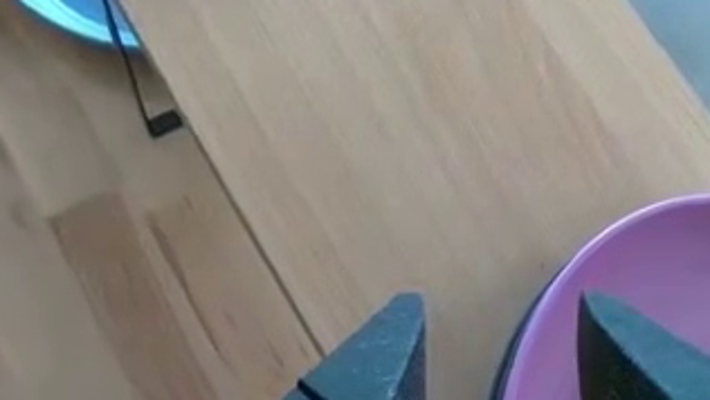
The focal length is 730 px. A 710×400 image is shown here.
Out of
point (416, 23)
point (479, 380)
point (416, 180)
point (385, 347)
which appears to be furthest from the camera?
point (416, 23)

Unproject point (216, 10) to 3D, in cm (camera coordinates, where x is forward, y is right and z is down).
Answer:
(29.1, -5.3, -7.4)

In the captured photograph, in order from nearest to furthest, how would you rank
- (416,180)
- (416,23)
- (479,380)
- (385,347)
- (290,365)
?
(385,347), (479,380), (416,180), (416,23), (290,365)

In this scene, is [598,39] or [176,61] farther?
[598,39]

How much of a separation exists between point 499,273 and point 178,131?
0.764ft

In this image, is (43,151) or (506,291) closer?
(506,291)

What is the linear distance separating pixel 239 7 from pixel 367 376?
24.0 centimetres

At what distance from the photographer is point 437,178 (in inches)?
10.98

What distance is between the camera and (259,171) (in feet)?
0.89

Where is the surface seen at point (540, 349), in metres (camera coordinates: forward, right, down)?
(0.216, 0.056, 0.045)

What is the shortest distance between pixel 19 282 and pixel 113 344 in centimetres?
5.8

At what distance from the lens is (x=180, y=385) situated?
38.5 centimetres

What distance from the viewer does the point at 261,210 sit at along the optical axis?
26.7cm

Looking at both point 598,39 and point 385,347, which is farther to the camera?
point 598,39

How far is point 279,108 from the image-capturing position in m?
0.28

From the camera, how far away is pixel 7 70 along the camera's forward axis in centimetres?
42.9

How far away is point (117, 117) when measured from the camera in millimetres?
428

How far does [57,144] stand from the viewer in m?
0.42

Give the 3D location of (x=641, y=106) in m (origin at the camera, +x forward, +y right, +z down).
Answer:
(0.303, 0.124, -0.040)

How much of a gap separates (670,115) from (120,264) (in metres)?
0.29

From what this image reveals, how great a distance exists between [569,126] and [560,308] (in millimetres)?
101

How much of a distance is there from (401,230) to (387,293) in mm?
24

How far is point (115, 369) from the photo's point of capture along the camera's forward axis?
0.38 meters
